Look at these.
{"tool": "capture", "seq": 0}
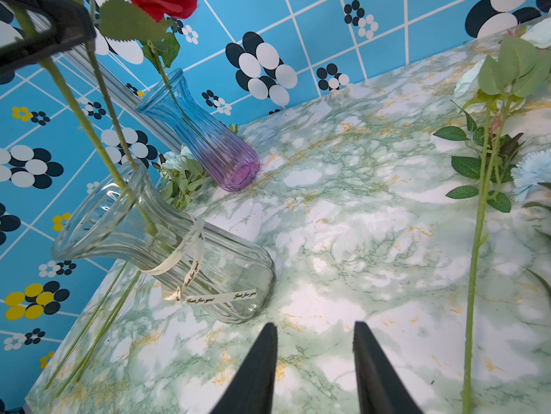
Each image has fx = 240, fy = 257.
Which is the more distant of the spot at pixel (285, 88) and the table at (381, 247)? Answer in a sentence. For the spot at pixel (285, 88) versus the table at (381, 247), the deeper object is the spot at pixel (285, 88).
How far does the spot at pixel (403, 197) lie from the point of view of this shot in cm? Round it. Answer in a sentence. From the look of it, the spot at pixel (403, 197) is 29 centimetres from the camera.
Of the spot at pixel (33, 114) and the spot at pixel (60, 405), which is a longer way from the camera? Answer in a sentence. In this photo, of the spot at pixel (33, 114) and the spot at pixel (60, 405), the more distant one is the spot at pixel (33, 114).
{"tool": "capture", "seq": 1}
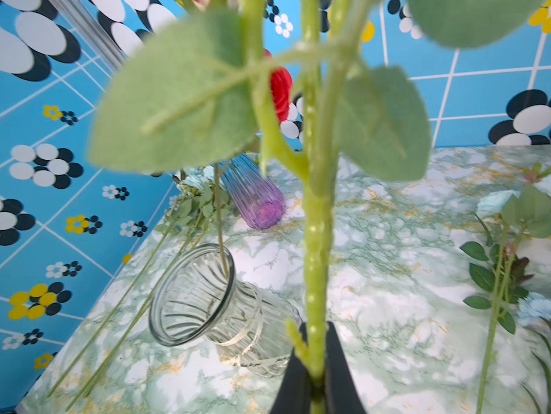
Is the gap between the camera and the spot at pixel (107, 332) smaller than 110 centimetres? Yes.
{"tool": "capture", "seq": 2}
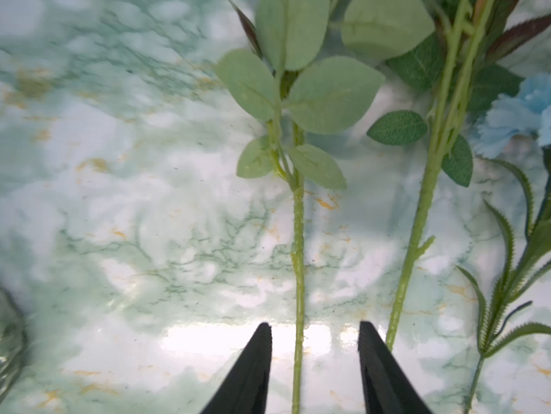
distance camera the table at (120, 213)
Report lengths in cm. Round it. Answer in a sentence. The range from the camera to the table at (120, 213) is 17 centimetres.
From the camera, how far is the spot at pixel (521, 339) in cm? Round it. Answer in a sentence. The estimated depth of the spot at pixel (521, 339) from the camera is 13 centimetres.
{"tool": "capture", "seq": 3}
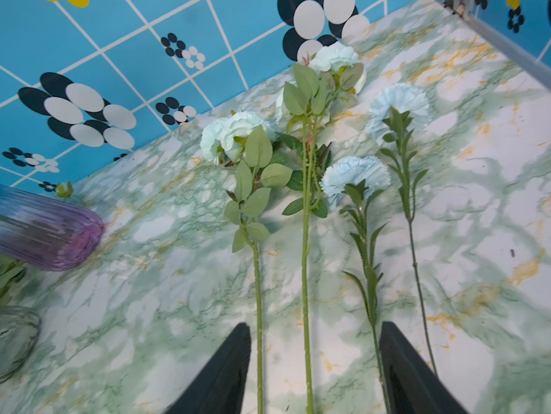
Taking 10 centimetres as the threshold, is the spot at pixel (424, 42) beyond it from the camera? Yes.
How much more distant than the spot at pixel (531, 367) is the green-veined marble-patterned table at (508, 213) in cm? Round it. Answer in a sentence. The depth of the green-veined marble-patterned table at (508, 213) exceeds that of the spot at pixel (531, 367) by 4 centimetres.
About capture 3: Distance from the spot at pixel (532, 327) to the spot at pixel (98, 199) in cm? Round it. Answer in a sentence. The spot at pixel (98, 199) and the spot at pixel (532, 327) are 69 centimetres apart.
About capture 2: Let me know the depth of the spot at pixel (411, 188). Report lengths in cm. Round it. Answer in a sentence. The spot at pixel (411, 188) is at a depth of 14 centimetres.
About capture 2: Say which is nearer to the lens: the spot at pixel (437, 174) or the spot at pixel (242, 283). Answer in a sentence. Between the spot at pixel (437, 174) and the spot at pixel (242, 283), the one closer to the camera is the spot at pixel (437, 174).
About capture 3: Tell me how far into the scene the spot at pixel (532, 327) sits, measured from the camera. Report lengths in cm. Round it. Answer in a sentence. The spot at pixel (532, 327) is at a depth of 15 centimetres.
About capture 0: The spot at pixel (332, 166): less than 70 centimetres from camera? Yes.
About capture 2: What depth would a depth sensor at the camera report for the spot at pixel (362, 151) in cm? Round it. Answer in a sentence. The image puts the spot at pixel (362, 151) at a depth of 14 centimetres.
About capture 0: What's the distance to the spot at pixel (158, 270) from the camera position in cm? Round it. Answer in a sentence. The distance from the camera to the spot at pixel (158, 270) is 26 centimetres.
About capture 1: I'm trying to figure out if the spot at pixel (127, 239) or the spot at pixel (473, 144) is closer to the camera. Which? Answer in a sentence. From the camera's viewpoint, the closer of the spot at pixel (127, 239) and the spot at pixel (473, 144) is the spot at pixel (473, 144).
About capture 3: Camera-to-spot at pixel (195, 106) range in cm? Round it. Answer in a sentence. The estimated depth of the spot at pixel (195, 106) from the camera is 53 centimetres.
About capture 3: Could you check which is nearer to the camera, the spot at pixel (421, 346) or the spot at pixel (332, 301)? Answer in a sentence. Of the spot at pixel (421, 346) and the spot at pixel (332, 301), nearest the camera position is the spot at pixel (421, 346).
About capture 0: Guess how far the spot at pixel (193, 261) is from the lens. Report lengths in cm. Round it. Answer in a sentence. The spot at pixel (193, 261) has a depth from the camera of 26 centimetres.
